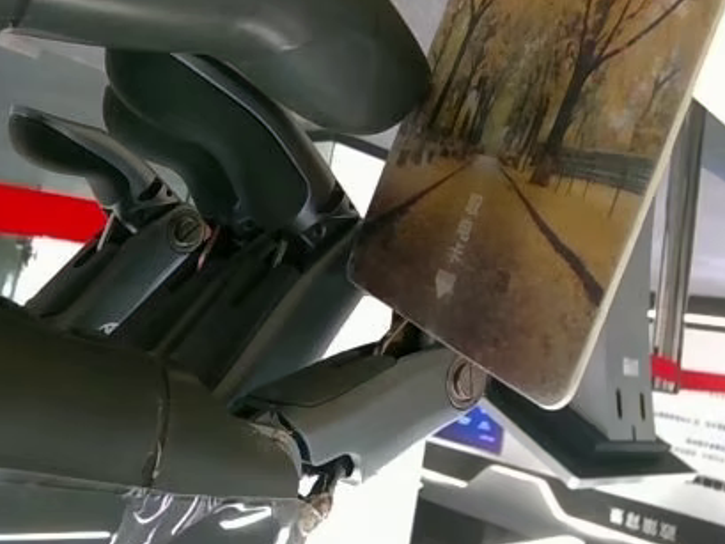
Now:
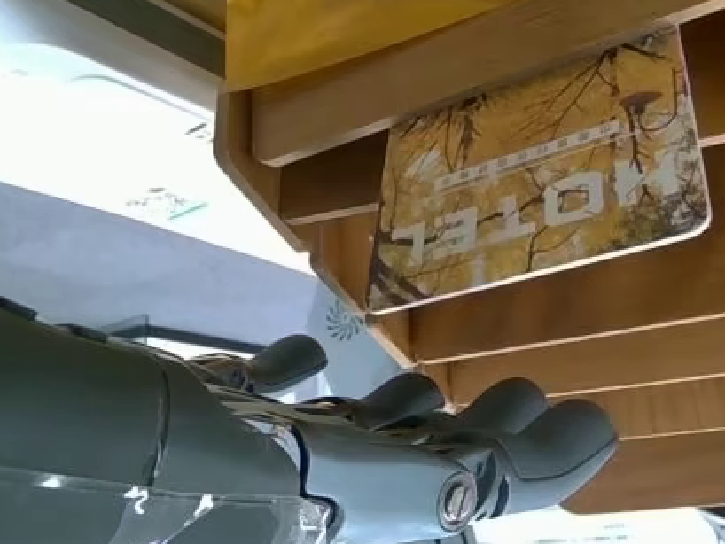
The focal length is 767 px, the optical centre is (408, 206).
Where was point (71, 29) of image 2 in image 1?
out of view
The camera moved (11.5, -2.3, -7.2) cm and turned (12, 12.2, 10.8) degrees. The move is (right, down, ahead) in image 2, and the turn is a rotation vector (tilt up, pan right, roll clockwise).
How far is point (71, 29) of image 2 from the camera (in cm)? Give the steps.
Same point in image 1: out of view, so can't triangulate
Depth by eye ≈ 17.7 cm
